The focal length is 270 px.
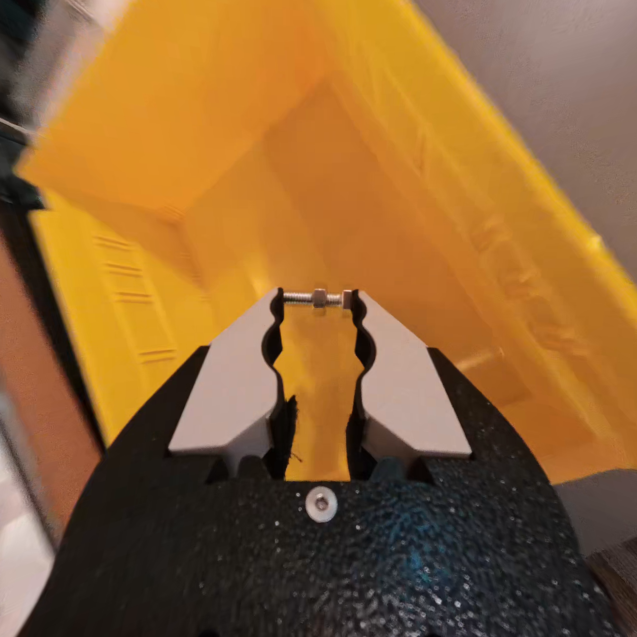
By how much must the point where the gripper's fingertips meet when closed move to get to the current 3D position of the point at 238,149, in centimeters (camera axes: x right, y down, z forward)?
(-6.8, -12.9, 7.5)

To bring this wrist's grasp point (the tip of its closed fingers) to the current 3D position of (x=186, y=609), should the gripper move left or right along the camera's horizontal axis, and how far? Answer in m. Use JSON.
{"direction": "left", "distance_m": 0.019}

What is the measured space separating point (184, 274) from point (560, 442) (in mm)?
275

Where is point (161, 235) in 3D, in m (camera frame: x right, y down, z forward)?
(-0.141, -0.075, 0.241)

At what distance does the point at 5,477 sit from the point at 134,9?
278 mm

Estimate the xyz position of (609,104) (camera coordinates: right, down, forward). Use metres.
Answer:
(0.158, -0.116, 0.145)

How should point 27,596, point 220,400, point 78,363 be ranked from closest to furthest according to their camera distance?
1. point 220,400
2. point 27,596
3. point 78,363

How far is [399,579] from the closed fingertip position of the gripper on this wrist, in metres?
0.125

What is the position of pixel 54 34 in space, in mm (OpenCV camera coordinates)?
(-337, -362, 341)

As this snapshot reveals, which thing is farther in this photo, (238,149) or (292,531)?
(238,149)

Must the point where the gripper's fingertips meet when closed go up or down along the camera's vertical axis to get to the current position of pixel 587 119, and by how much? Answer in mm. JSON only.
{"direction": "up", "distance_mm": 95}

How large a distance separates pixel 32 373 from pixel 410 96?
283 millimetres

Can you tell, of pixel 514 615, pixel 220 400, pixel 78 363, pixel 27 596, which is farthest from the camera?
pixel 78 363

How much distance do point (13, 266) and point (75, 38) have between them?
29.2 cm

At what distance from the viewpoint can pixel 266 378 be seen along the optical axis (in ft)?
0.265

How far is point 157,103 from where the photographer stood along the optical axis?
0.171 m

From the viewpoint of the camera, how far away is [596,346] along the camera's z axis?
8.3 cm

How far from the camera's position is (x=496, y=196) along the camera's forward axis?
90mm

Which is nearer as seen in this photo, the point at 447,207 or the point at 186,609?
the point at 186,609

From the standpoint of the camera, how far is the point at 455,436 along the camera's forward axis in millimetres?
66

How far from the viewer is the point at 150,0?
0.438ft

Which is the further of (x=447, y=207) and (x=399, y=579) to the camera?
(x=447, y=207)

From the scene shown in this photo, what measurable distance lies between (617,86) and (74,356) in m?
0.397

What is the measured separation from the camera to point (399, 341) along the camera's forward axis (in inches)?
3.81

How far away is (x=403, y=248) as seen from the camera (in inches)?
7.24

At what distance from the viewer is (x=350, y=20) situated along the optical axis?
0.391 ft

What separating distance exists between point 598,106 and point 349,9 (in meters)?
0.144
